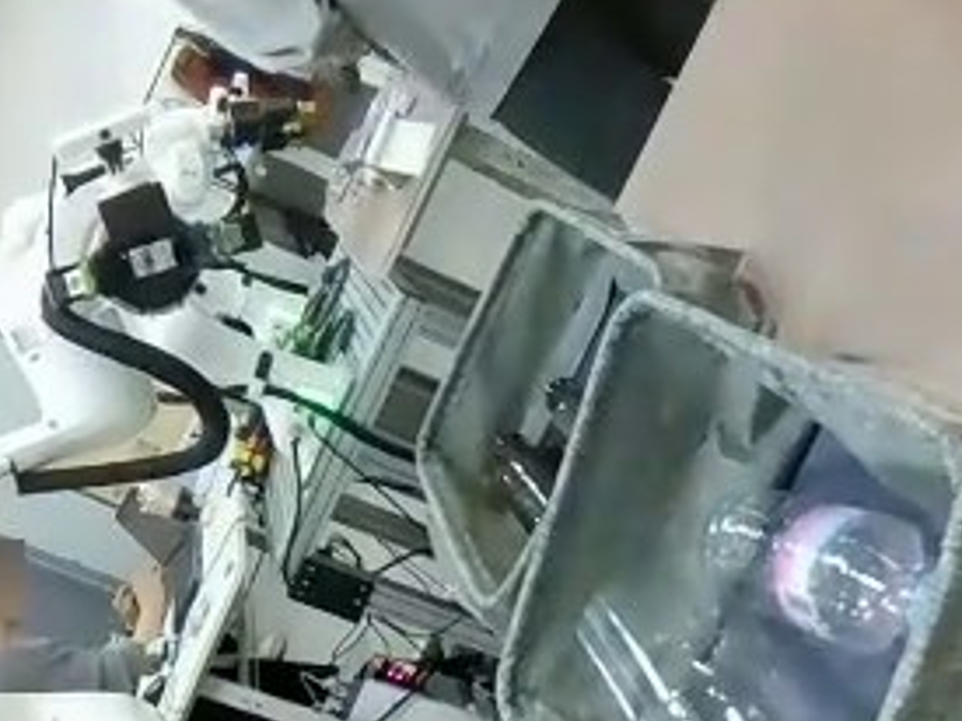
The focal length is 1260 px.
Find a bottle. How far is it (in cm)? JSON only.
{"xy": [837, 572], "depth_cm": 55.0}
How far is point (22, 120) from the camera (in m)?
5.209
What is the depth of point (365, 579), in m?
2.522
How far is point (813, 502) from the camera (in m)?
0.580
